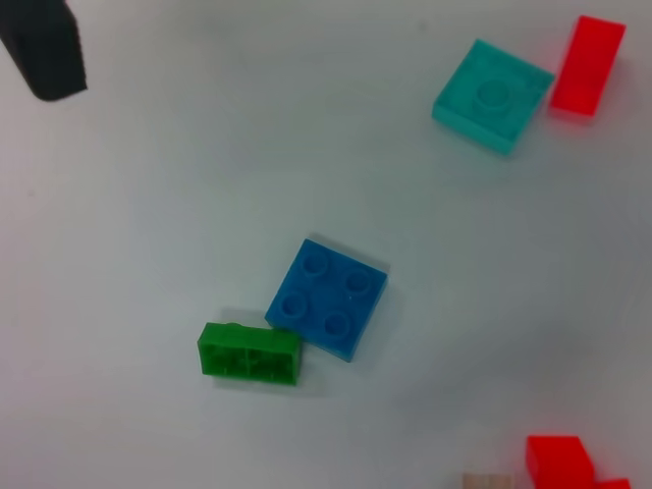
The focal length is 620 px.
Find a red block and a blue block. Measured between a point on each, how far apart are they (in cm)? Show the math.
Red block: pixel (587, 66), depth ~ 21.2 cm
Blue block: pixel (329, 292), depth ~ 20.0 cm
Gap across the image ~ 11.6 cm
Depth gap = 21.2 - 20.0 = 1.2 cm
Distance = sqrt(gap across the image**2 + depth gap**2) = sqrt(11.6**2 + 1.2**2) = 11.7 cm
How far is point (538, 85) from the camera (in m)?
0.216
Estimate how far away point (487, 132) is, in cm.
21.4
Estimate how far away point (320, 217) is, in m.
0.220
